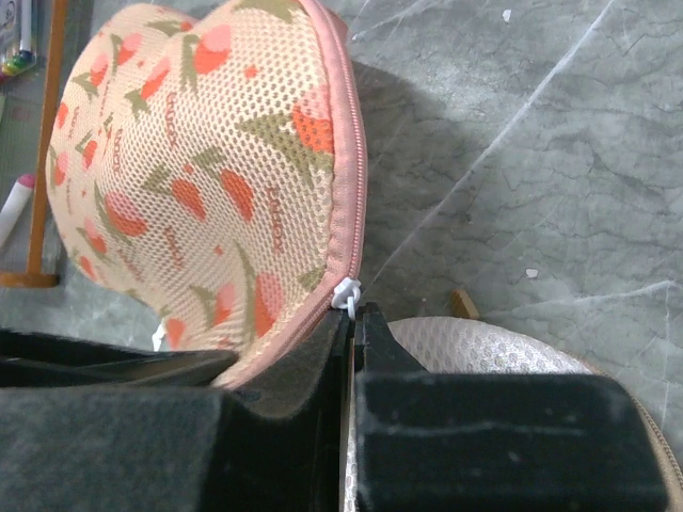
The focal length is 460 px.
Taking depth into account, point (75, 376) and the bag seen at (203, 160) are 3 inches apart.
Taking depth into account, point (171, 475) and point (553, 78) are 8 inches apart.
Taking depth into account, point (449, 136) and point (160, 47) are 5 inches apart.
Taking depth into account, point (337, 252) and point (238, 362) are 2 inches apart.
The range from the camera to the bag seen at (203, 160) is 7 inches.
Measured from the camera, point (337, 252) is 5 inches away.
